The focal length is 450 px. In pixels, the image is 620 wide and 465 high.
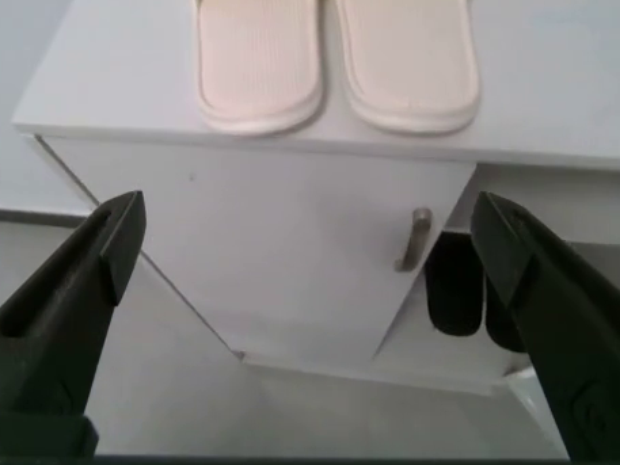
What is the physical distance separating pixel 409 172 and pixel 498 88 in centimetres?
7.0

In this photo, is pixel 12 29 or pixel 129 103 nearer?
pixel 129 103

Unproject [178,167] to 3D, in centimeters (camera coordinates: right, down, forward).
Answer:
(-8.5, -4.2, 28.0)

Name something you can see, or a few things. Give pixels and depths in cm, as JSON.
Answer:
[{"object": "metal handle", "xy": [417, 239], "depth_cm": 32.5}]

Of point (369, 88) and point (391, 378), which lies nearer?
point (369, 88)

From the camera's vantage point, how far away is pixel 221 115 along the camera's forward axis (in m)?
0.236

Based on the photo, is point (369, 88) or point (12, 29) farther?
point (12, 29)

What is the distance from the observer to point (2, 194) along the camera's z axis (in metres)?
0.997

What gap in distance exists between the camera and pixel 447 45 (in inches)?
9.81

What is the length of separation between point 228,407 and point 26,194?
674mm

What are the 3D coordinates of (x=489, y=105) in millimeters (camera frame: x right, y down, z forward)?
(101, -73, 255)

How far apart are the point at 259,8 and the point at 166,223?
0.178 meters

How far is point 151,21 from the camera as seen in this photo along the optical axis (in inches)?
11.42

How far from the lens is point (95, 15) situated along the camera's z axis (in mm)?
295

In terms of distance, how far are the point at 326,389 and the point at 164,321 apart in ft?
1.325

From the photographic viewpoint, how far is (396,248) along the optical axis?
0.356m

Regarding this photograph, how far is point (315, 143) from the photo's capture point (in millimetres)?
249

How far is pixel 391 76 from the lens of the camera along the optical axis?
23.8 cm
